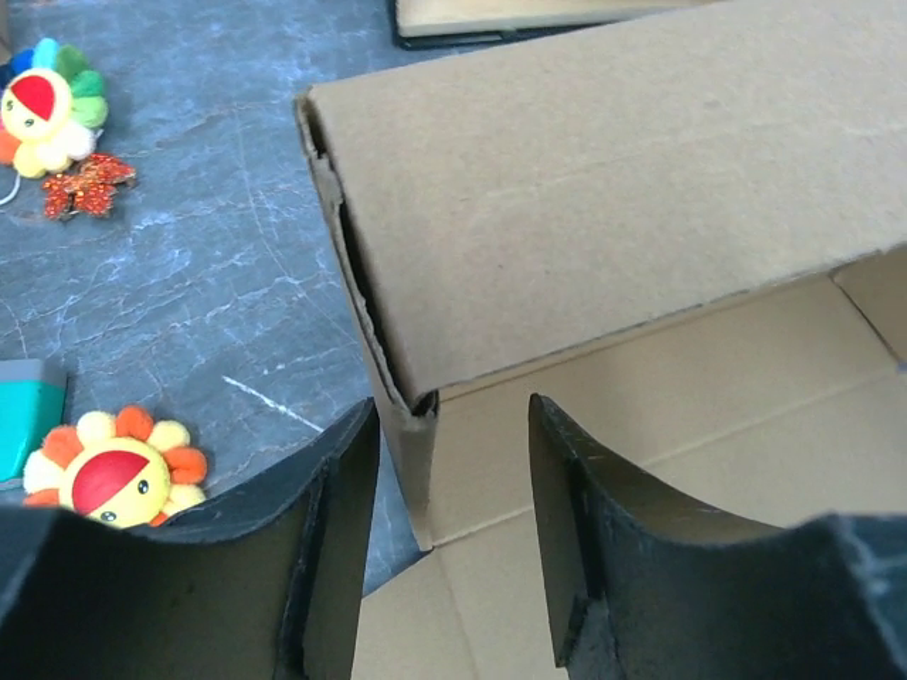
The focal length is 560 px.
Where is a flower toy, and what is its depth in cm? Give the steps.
Pixel: (51, 102)
Edge pixels: (53, 41), (53, 172)
Size in the image = 172 - 41 = 131 px
Physical size ≈ 6.9 cm
Distance from the camera = focal length * physical size / size in the image = 560 * 6.9 / 131 = 29.5 cm
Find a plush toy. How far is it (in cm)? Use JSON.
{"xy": [124, 468], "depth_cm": 22.2}
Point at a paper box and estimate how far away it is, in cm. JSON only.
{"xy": [638, 223], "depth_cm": 9.2}
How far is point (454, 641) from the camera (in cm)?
22.5
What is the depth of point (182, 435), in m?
0.237
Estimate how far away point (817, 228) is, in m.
0.093
